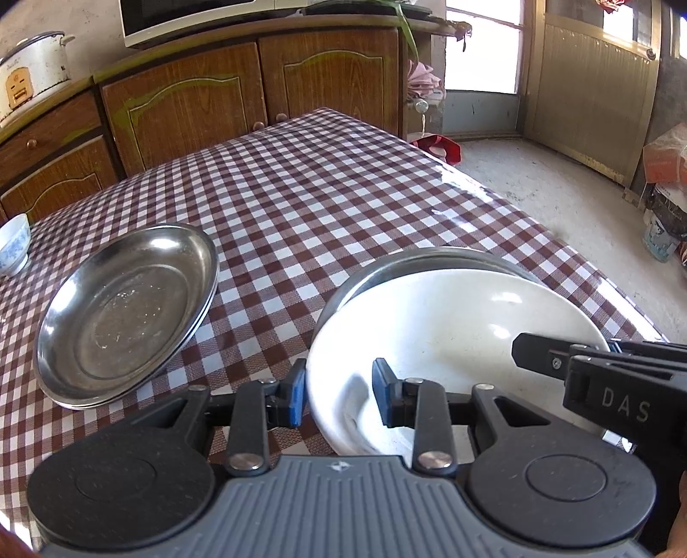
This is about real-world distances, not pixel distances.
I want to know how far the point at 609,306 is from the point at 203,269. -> 0.379 meters.
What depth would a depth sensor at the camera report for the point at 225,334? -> 0.238 meters.
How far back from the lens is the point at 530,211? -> 1.148 meters.
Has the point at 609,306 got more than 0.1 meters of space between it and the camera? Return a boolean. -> True
